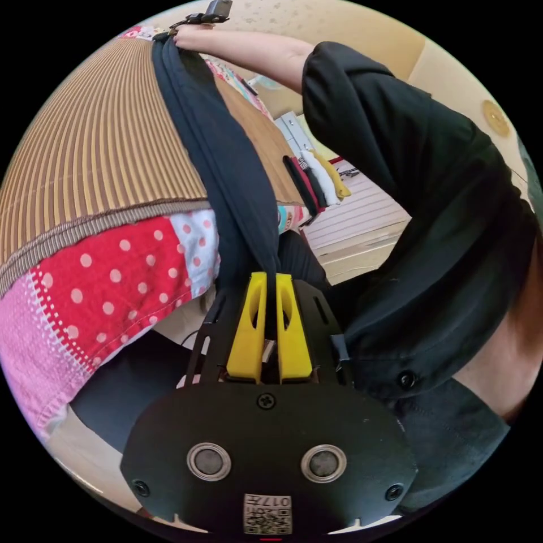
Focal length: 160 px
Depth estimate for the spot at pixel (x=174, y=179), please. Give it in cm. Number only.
14.5
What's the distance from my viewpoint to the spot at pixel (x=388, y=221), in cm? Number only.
231.8
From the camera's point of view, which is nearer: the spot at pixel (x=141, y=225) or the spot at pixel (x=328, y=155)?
spot at pixel (x=141, y=225)
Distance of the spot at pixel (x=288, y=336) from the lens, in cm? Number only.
7.6
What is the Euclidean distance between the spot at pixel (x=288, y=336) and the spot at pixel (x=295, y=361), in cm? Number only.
1.3
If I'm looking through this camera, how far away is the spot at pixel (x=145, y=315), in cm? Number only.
11.9
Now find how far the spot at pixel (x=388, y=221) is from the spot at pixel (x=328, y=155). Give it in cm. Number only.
153.7
